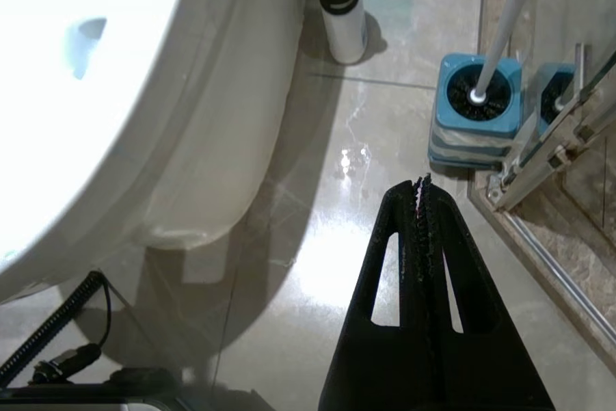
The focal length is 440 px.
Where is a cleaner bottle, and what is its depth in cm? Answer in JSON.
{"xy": [344, 42], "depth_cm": 66.5}
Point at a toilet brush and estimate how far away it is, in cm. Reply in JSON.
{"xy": [478, 107], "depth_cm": 52.6}
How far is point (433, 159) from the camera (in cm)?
63.1
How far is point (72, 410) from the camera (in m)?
0.401
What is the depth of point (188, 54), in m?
0.345
